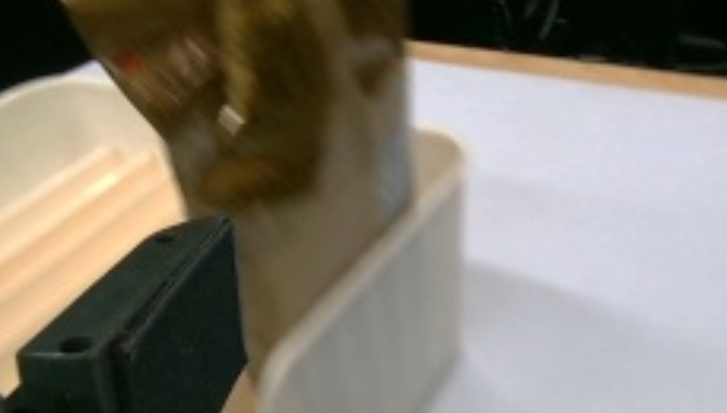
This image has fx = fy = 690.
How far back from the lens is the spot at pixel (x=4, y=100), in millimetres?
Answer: ~332 millimetres.
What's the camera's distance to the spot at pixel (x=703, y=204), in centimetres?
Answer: ~32.8 centimetres.
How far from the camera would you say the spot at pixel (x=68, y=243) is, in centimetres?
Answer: ~28.6 centimetres.
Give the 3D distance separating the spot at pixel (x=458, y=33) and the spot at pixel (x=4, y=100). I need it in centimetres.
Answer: ~143.8 centimetres.
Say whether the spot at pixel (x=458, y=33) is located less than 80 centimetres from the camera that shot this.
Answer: Nope.
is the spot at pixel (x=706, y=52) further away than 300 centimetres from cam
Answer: Nope.
